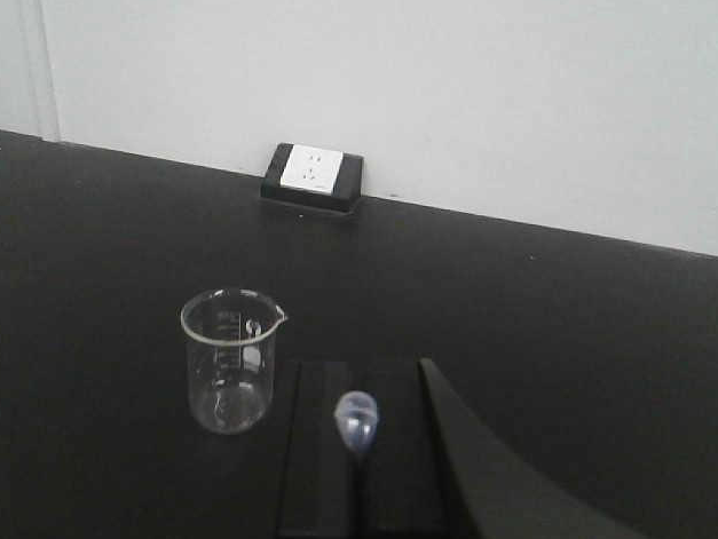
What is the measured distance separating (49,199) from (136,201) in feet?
0.378

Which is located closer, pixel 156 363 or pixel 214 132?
pixel 156 363

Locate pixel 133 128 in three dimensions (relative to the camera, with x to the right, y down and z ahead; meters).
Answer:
(-0.396, -0.248, 0.991)

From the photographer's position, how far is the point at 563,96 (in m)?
0.826

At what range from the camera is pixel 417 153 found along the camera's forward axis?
2.987 feet

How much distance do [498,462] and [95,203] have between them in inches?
33.13

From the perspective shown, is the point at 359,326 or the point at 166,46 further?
the point at 166,46

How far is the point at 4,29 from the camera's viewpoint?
3.130 ft

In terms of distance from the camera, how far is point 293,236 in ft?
2.588

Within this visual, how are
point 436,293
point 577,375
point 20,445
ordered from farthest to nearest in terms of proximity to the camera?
point 436,293 > point 577,375 > point 20,445

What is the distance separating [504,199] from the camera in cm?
91.7

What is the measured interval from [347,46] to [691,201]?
1.877ft

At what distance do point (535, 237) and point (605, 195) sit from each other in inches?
5.07

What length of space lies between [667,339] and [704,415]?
0.131m

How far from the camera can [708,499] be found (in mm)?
457

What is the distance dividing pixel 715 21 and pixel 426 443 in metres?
0.875

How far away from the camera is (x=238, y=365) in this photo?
0.429 m

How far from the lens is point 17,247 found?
678mm

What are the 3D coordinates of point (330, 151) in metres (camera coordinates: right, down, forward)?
(-0.047, -0.194, 0.923)

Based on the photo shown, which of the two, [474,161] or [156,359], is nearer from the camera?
[156,359]

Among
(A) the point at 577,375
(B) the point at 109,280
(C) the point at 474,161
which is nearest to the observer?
(A) the point at 577,375

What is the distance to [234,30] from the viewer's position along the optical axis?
0.877 m

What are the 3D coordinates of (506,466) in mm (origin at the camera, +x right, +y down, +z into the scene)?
(22, 29, 84)
